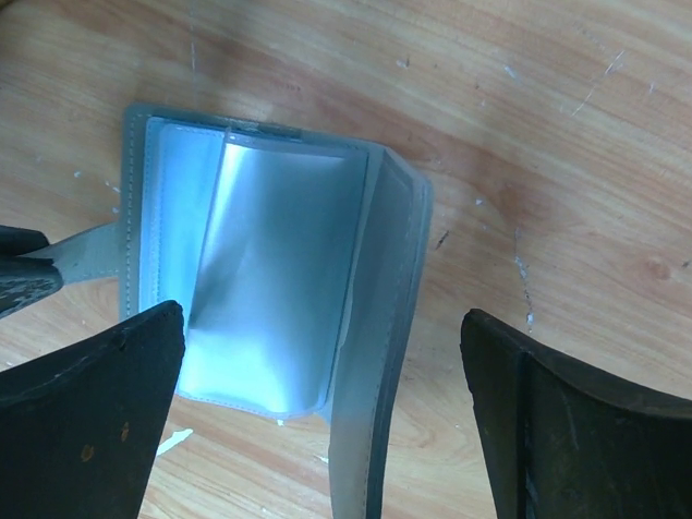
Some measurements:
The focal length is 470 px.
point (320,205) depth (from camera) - 144 mm.
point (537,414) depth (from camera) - 91 mm.
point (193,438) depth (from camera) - 195 mm.
